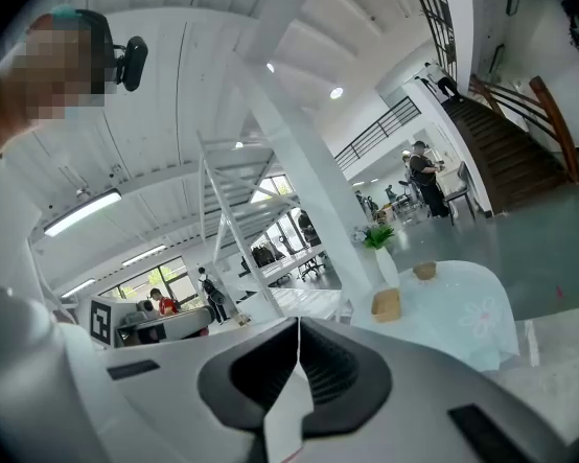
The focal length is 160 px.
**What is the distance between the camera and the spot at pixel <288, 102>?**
92.4 cm

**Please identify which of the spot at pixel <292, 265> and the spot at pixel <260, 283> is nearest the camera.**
The spot at pixel <260, 283>

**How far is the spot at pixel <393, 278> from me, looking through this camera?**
64.3 cm

